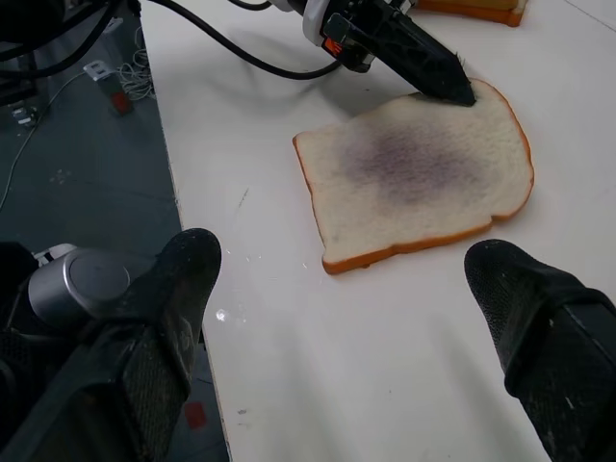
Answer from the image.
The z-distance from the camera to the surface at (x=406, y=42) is 0.24 m.
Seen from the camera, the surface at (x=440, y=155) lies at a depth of 0.24 m.
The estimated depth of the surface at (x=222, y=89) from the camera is 0.32 m.
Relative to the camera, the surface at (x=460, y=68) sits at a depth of 0.24 m.
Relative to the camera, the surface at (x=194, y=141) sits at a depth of 0.29 m.
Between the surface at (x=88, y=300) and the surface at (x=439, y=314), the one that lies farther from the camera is the surface at (x=88, y=300).
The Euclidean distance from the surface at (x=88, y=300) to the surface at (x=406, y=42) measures 0.31 m.
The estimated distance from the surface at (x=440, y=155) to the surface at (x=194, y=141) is 0.18 m.
